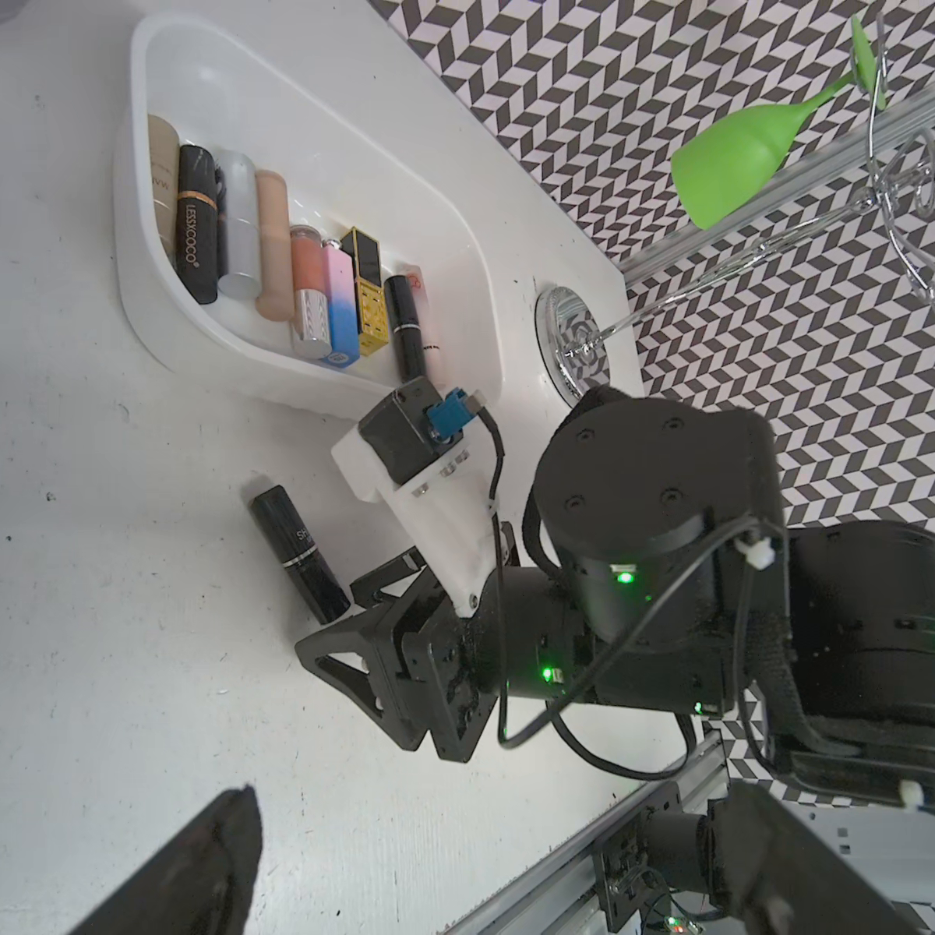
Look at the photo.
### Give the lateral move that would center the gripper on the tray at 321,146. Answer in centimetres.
left by 9.2 centimetres

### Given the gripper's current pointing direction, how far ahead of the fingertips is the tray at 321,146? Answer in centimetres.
33.0 centimetres

